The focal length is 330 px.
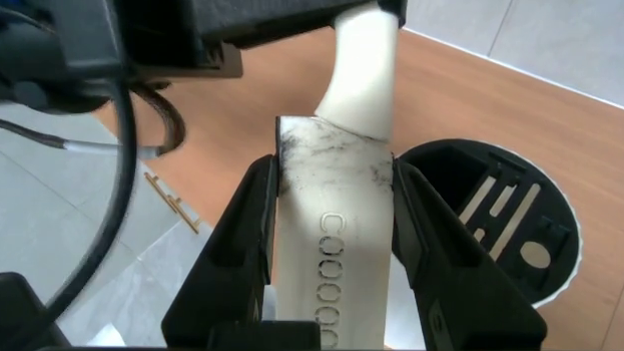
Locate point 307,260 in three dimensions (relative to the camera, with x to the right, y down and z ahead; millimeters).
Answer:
(-1, 30, 116)

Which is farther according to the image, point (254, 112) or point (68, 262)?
point (68, 262)

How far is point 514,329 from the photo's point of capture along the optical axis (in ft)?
0.221

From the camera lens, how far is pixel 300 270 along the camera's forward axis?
0.116m

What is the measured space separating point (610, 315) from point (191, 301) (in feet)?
1.650

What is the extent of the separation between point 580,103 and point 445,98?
0.763 ft

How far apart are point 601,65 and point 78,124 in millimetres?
1203

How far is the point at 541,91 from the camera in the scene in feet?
2.045

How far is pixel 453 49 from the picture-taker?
732mm

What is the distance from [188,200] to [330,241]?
0.454 metres

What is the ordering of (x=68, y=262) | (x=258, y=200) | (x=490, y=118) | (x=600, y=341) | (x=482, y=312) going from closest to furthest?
(x=482, y=312) < (x=258, y=200) < (x=600, y=341) < (x=490, y=118) < (x=68, y=262)

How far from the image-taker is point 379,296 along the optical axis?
11.7 centimetres

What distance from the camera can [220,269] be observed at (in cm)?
8.1

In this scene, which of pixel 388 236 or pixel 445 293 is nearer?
pixel 445 293

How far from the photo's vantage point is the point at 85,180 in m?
0.994

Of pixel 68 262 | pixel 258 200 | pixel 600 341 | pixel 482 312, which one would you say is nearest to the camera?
pixel 482 312

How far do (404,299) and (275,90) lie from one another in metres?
0.530

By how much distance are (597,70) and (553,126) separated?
0.120m

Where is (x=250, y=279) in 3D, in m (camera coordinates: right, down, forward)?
(-0.015, 0.025, 0.079)

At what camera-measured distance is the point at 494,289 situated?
0.076 meters

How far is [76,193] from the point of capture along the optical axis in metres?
0.999

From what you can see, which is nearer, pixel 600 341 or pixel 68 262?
pixel 600 341

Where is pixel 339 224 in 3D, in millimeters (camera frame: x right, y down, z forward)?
(10, 17, 117)
